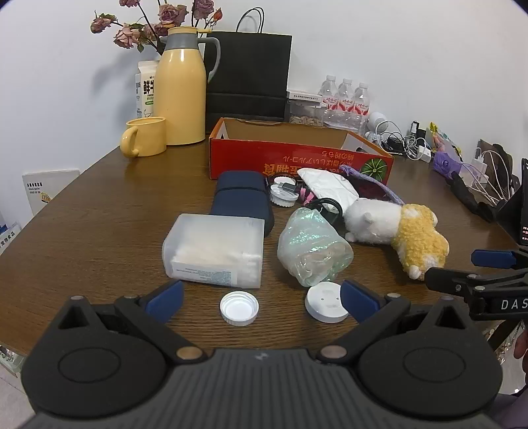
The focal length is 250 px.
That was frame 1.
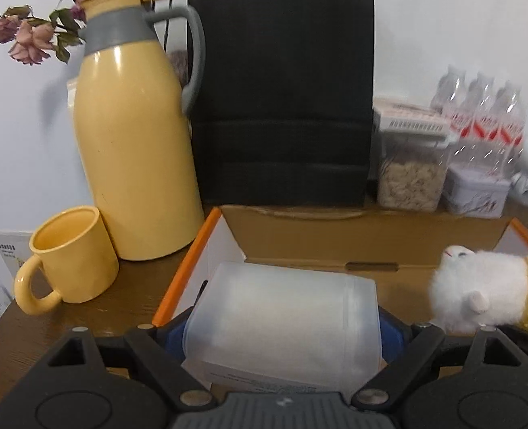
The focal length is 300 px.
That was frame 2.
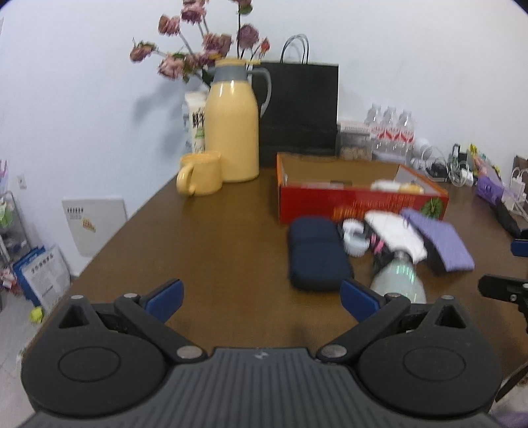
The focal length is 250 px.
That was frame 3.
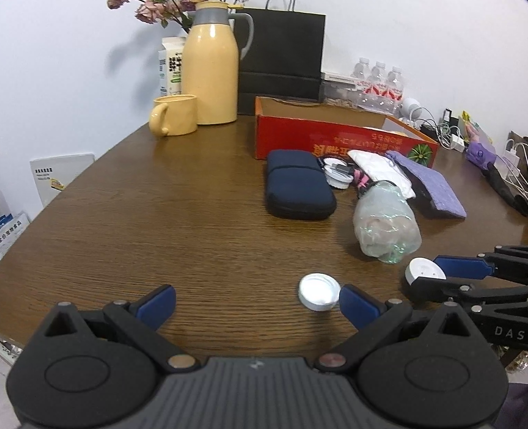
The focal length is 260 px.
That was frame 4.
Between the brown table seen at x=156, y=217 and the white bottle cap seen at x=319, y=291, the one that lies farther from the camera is the brown table.
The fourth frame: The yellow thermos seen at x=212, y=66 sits 49.8 cm from the camera.
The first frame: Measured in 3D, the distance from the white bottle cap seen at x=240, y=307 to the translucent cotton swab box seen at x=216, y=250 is 4.8 cm.
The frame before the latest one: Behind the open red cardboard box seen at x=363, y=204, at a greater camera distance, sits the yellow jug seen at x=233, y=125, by 16.6 cm.
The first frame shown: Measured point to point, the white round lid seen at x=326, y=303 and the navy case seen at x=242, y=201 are 15.0 cm apart.
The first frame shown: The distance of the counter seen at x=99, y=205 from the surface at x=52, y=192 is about 91.3 cm.
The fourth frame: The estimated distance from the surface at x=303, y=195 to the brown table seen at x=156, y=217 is 15.4 cm.
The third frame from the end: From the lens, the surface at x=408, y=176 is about 38.9 cm away.
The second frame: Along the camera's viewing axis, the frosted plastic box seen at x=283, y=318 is 11.6 cm out.
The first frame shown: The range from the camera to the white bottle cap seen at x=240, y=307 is 18.2 cm.
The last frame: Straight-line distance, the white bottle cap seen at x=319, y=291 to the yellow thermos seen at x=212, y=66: 52.8 cm.
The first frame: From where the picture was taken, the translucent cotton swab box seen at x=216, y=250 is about 19.4 cm away.
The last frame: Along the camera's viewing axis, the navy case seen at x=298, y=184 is 27.1 cm out.
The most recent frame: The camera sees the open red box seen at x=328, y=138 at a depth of 37.2 cm.
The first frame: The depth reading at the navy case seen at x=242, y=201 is 28.5 cm.
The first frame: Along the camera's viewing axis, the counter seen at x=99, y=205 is 30.8 cm out.
